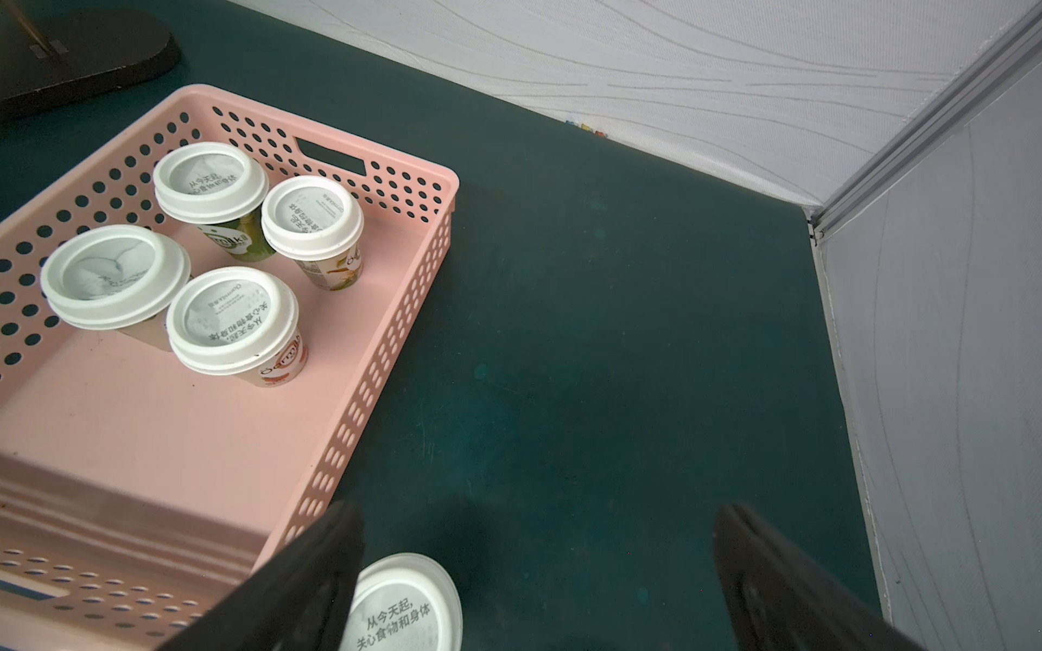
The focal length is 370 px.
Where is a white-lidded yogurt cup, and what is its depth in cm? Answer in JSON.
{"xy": [233, 315], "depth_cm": 25.3}
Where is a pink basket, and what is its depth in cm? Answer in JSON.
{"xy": [168, 471], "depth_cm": 26.4}
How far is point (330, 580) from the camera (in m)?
0.08
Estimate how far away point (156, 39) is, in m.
0.43
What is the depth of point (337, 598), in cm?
8.6
